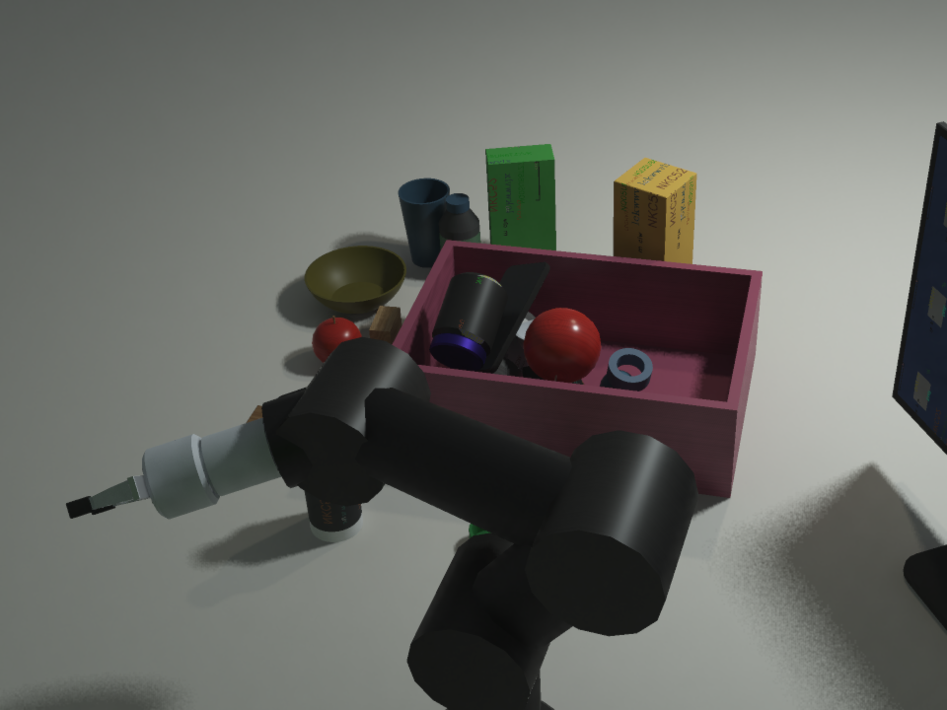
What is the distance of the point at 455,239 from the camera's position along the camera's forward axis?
5.888 feet

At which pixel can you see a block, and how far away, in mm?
[386, 323], 1720 mm

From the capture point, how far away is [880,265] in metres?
1.82

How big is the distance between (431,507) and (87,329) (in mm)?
578

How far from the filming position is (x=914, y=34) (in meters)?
2.38

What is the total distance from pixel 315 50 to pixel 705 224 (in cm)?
87.2

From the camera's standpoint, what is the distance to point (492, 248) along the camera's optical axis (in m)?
1.68

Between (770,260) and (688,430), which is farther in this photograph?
(770,260)

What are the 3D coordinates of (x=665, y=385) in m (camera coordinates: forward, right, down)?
(1.640, 0.225, 0.035)

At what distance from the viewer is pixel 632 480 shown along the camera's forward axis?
0.97 meters

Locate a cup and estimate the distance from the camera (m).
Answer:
[423,217], 1.817 m

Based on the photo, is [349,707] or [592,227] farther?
[592,227]

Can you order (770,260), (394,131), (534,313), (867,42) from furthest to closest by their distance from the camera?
(867,42) → (394,131) → (770,260) → (534,313)

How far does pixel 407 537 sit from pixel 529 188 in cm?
53.0

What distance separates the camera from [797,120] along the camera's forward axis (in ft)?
7.06

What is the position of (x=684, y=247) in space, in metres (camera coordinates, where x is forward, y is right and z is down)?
(1.678, 0.253, -0.130)

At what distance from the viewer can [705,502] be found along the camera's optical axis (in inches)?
58.30

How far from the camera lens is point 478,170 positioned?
2.08 m

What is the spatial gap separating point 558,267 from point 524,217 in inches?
6.09
